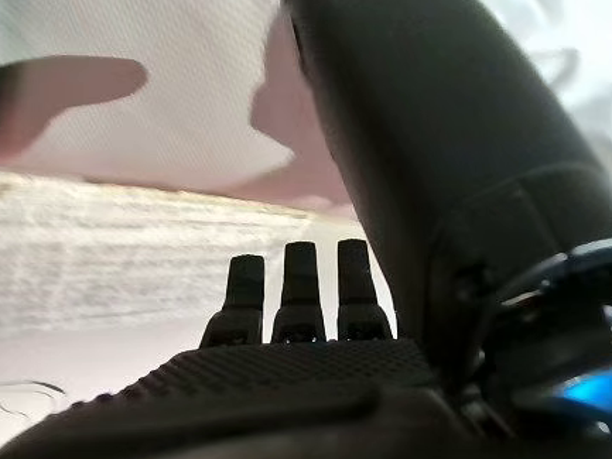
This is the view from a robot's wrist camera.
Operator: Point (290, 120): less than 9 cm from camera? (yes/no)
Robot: no
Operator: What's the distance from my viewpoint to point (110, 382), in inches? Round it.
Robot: 60 in
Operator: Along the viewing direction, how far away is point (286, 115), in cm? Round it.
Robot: 21 cm
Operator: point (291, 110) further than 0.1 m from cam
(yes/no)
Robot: yes
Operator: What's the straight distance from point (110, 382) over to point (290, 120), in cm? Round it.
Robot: 156 cm
